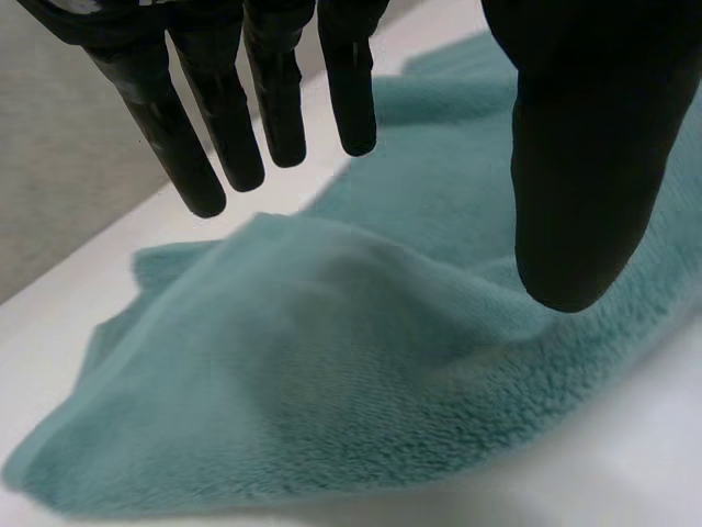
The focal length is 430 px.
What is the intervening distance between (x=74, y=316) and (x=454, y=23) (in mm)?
641

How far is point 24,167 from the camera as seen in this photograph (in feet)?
1.896

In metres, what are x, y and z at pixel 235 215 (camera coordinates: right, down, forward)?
(-0.128, -0.056, 0.471)

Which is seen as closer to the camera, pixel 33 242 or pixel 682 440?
pixel 682 440

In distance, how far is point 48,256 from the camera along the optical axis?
24.38 inches

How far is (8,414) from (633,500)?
1.458ft

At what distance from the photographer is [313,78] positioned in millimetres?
786

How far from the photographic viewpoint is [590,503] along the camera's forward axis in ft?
0.477

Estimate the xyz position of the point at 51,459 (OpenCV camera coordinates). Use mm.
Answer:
(-163, 104, 232)

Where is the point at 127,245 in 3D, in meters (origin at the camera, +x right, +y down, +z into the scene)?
(-0.289, -0.028, 0.553)

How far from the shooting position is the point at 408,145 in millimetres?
366

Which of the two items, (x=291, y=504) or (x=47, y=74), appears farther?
(x=47, y=74)

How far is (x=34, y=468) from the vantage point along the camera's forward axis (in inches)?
9.03

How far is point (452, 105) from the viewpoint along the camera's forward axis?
14.28 inches

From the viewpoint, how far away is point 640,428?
159 mm

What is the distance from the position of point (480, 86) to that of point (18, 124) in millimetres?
586

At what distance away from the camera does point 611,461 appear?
153 millimetres

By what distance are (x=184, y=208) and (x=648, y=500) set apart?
0.551 meters

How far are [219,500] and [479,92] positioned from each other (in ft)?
1.116

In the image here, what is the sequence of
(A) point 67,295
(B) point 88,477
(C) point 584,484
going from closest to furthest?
(C) point 584,484
(B) point 88,477
(A) point 67,295

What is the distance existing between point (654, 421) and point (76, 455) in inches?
10.83

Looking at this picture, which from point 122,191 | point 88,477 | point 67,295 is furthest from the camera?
point 122,191
